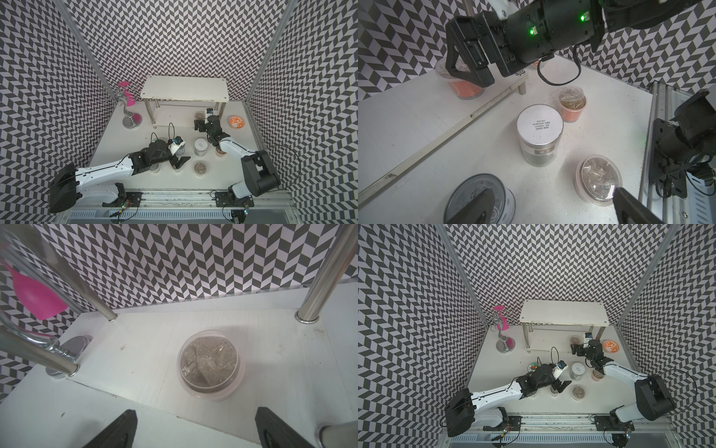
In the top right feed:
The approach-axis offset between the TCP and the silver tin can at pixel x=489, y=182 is 6 centimeters.
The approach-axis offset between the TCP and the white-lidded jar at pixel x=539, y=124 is 13 centimeters.
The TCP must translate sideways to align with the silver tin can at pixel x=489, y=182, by 8 centimeters left.
